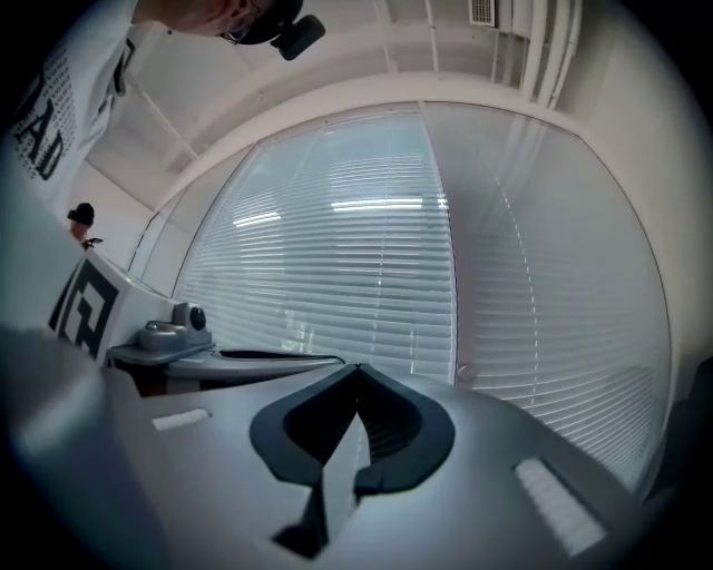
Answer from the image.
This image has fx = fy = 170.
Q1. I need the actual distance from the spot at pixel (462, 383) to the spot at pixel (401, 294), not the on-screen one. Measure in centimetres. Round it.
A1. 21

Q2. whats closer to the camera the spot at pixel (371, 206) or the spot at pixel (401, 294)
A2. spot at pixel (401, 294)

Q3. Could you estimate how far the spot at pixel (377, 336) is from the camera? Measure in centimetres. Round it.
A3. 32

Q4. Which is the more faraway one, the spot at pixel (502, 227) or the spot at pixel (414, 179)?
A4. spot at pixel (414, 179)

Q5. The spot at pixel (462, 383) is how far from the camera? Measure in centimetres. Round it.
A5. 25

